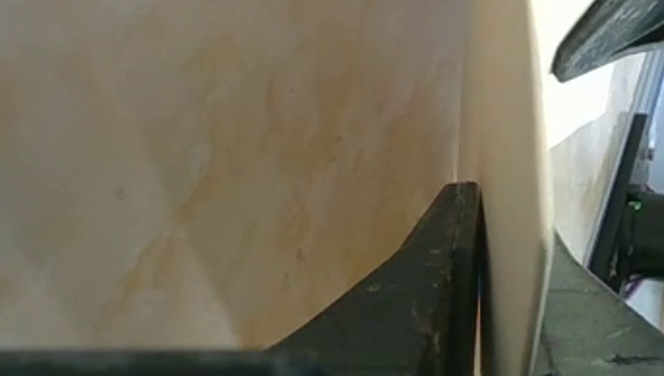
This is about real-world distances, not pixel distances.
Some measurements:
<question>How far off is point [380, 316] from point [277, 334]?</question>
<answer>around 1.1 cm</answer>
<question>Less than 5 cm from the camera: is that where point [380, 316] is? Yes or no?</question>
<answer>no</answer>
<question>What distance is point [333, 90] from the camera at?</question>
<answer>around 19.4 cm</answer>
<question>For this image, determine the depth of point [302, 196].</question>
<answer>around 19.0 cm</answer>
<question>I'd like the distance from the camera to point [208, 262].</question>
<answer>around 16.2 cm</answer>
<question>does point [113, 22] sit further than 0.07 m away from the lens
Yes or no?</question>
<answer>yes</answer>
